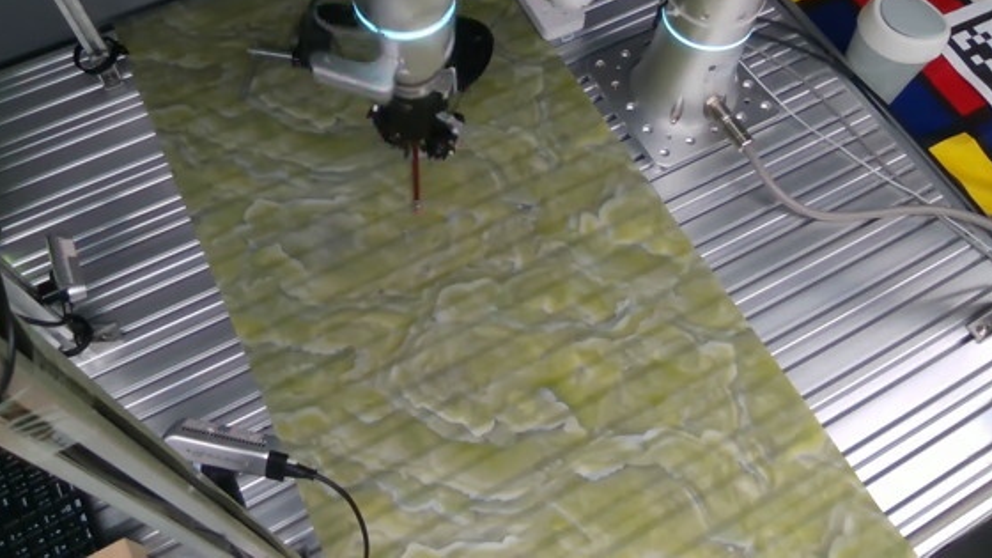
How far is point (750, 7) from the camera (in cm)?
102.0
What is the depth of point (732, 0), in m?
1.00
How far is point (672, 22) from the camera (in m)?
1.08
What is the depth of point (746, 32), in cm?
107.9
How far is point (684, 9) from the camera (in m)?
1.05
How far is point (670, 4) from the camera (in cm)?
107.2
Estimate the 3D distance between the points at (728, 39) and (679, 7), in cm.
7.9
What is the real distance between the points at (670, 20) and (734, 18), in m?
0.09
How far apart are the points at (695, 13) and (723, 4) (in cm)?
4.1
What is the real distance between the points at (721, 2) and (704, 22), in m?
0.04
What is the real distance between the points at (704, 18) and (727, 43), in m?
0.06
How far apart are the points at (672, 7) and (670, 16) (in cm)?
1.5
